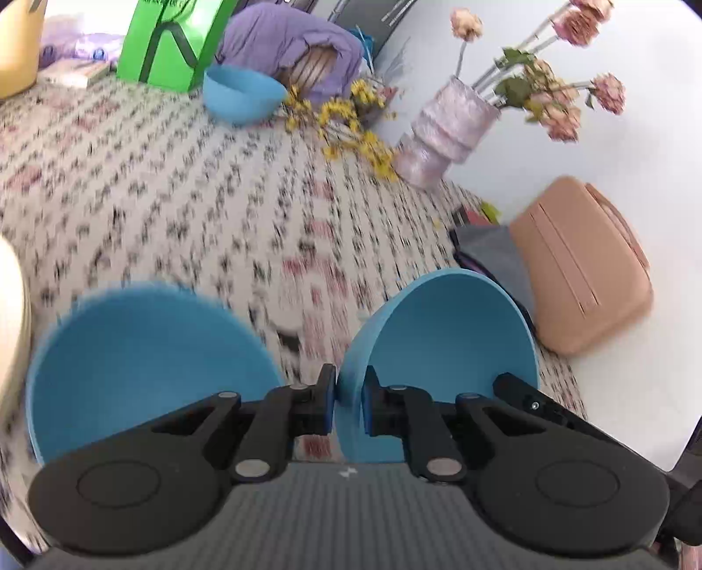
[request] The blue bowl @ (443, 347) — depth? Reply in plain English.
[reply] Roughly 8.3 inches from the viewpoint.
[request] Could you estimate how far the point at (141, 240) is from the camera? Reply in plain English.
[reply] About 10.4 inches from the camera.
